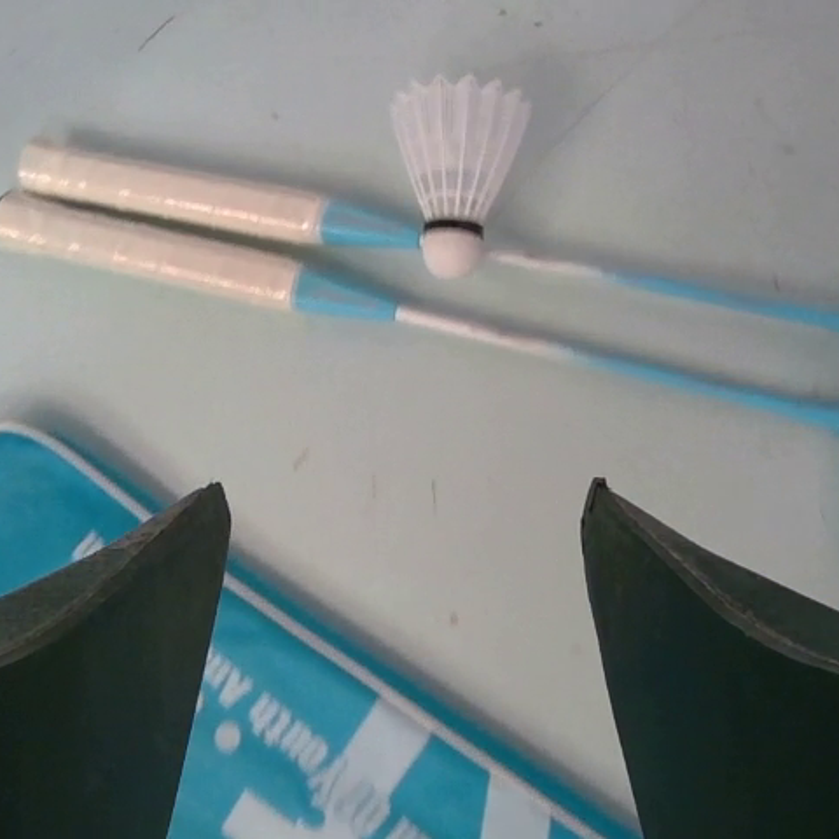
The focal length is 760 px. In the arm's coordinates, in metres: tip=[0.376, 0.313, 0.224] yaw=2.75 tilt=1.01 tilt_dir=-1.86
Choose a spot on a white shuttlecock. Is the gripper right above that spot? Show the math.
White shuttlecock: at (457, 117)
Going straight down, the gripper lands at: (475, 504)
Error right in the image ≈ -0.001 m
Error up in the image ≈ 0.161 m
Image right, in the arm's axes = (cos(yaw), sin(yaw)) = (cos(2.75), sin(2.75)) = (-0.924, 0.382)
Image up, in the arm's axes = (-sin(yaw), cos(yaw)) = (-0.382, -0.924)
Move = error right × image right + error up × image up = -0.001 × (-0.924, 0.382) + 0.161 × (-0.382, -0.924) = (-0.061, -0.149) m
New position = tip + move = (0.376, 0.313) + (-0.061, -0.149) = (0.315, 0.164) m
Distance to move = √((-0.061)² + (-0.149)²) = 0.161 m
Lined up (within 0.02 m)? 0.161 ≥ 0.02, so no
